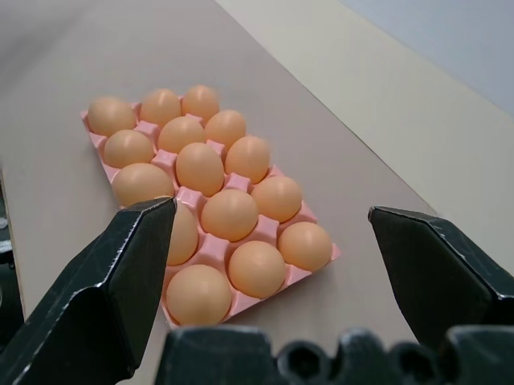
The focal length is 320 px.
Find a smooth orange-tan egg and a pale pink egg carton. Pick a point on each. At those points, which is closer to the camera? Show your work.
Smooth orange-tan egg: at (198, 297), depth ≈ 19.0 cm
Pale pink egg carton: at (214, 250), depth ≈ 22.0 cm
Comparison: 19.0 < 22.0
Closer to the camera: smooth orange-tan egg
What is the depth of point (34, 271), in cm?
22.2
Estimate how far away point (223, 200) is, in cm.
23.7
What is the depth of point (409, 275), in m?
0.079
